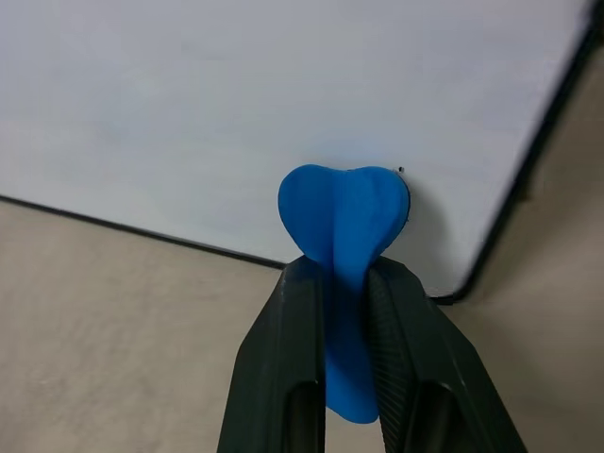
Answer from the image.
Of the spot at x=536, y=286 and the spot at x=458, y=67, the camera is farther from the spot at x=536, y=286.
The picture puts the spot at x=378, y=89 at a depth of 9.0 cm.
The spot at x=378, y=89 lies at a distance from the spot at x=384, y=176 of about 2.2 cm.
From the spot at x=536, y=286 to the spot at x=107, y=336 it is 16.2 cm.
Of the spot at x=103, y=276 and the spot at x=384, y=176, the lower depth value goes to the spot at x=384, y=176.
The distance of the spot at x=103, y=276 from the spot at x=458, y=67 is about 15.1 cm.
